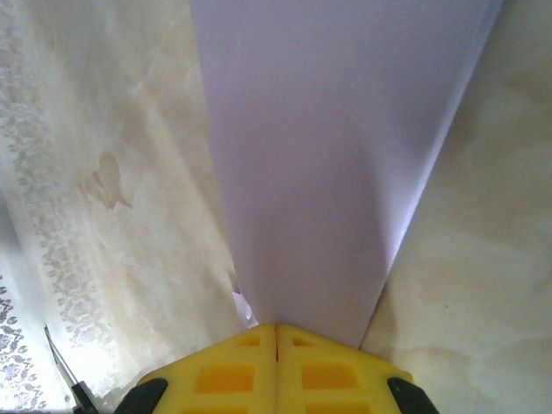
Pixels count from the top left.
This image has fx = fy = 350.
1. Could you estimate how far the lavender paper at pixel (x=334, y=172) is from the camera?
The depth is 6.7 centimeters.
2. Looking at this photo, what's the depth of the surface at (x=435, y=404)?
Its depth is about 6.4 centimeters.
3. Quick one: the surface at (x=214, y=166) or the surface at (x=409, y=349), which is farther out from the camera?
The surface at (x=214, y=166) is further away.
4. Measure how far the lavender paper at pixel (x=334, y=172) and the surface at (x=435, y=404) are from each other.
4.8 centimeters
5. How far from the camera would you say the surface at (x=197, y=290) is?
It's 12.5 centimeters away.
